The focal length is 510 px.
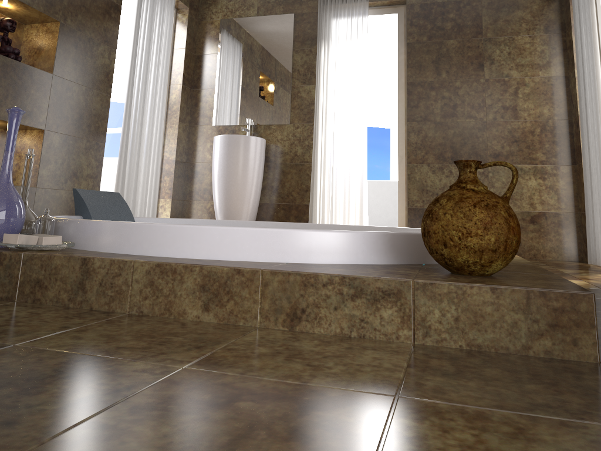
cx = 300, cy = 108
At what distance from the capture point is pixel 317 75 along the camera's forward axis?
181 inches

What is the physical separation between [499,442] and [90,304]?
39.5 inches

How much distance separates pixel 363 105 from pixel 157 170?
6.02ft

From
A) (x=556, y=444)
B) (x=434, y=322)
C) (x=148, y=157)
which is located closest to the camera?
(x=556, y=444)

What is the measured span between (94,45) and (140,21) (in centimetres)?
58

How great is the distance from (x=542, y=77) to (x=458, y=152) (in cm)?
89

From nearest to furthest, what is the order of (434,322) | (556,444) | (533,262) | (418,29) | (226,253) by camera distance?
(556,444) → (434,322) → (226,253) → (533,262) → (418,29)

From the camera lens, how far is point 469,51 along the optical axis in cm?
430

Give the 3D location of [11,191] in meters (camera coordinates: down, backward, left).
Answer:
(0.24, -1.47, 0.84)

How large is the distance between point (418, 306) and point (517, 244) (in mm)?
295

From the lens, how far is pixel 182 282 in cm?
119

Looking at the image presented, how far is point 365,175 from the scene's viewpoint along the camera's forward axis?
4318 millimetres

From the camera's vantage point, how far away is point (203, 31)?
16.7 feet

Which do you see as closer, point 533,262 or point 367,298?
point 367,298

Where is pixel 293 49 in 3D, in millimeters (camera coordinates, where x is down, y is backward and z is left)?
(-556, -4768, 69)

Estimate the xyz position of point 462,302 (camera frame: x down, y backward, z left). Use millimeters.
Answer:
(386, -1013, -324)

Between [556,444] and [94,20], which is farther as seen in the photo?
[94,20]

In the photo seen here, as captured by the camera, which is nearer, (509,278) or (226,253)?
(509,278)

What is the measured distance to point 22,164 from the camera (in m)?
3.14

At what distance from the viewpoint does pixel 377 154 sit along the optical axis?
66.6 ft

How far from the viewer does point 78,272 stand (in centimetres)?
127

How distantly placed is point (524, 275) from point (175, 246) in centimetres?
89

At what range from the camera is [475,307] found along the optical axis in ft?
3.30
